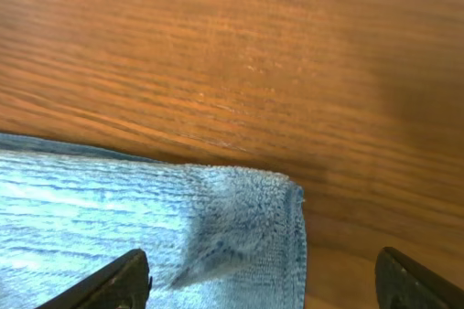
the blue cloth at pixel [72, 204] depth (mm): 131
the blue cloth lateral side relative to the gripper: left
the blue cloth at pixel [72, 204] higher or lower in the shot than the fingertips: higher
